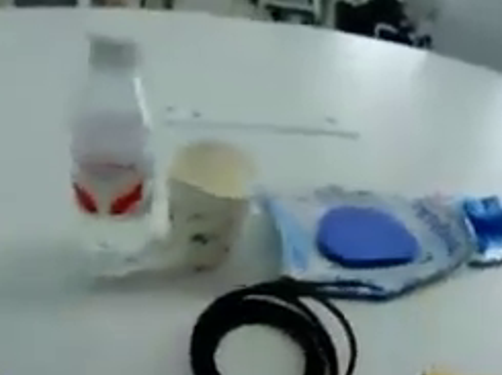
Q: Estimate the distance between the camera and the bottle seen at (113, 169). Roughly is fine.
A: Roughly 26 centimeters.
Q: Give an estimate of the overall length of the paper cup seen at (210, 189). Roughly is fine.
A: Roughly 10 centimeters.
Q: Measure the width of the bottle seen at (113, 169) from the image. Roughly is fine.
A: Roughly 5 centimeters.
